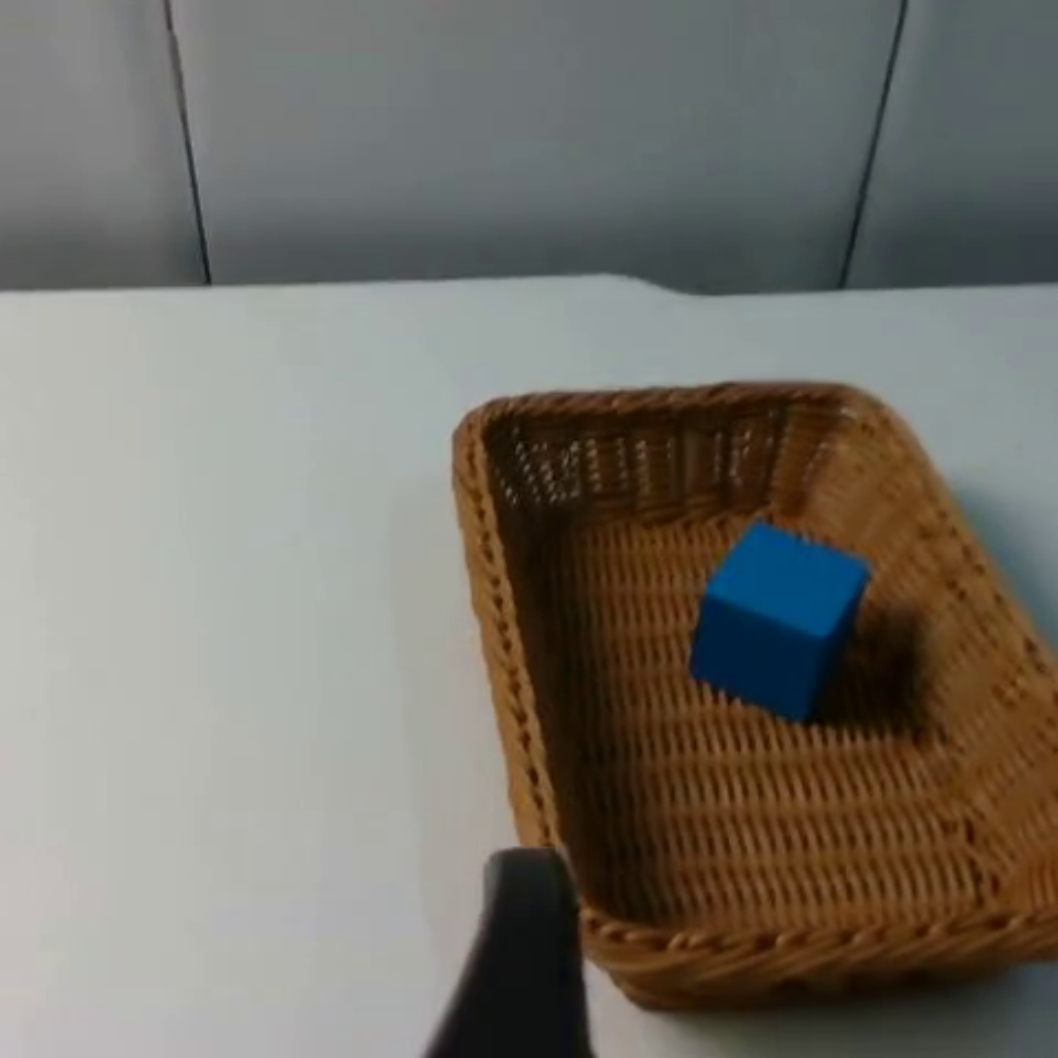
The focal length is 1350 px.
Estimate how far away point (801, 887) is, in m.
0.48
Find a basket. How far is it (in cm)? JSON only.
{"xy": [510, 640], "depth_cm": 50.0}
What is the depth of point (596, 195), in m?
0.83
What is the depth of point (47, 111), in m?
0.79
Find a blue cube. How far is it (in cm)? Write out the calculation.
Position in the image: (776, 620)
Endpoints: (741, 698), (806, 539)
Size in pixels = sqrt((806 - 741)^2 + (698 - 539)^2) = 172 px
Physical size: about 6.8 cm
Depth = focal length * physical size / size in pixels = 1350 * 6.8 / 172 = 53.4 cm
